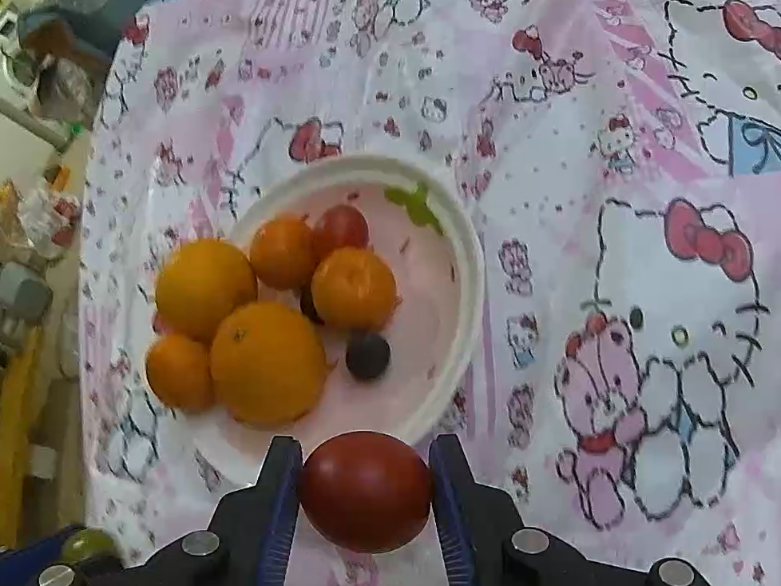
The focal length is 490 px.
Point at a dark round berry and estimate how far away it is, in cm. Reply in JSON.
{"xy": [367, 355], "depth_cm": 24.3}
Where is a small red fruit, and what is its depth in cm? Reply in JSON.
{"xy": [341, 225], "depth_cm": 26.9}
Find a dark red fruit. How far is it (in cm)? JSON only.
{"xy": [367, 492], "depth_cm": 10.6}
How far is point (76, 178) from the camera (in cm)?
190.2
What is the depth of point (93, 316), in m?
0.419
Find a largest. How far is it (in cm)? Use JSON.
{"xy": [267, 364], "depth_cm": 23.3}
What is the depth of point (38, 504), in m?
1.228
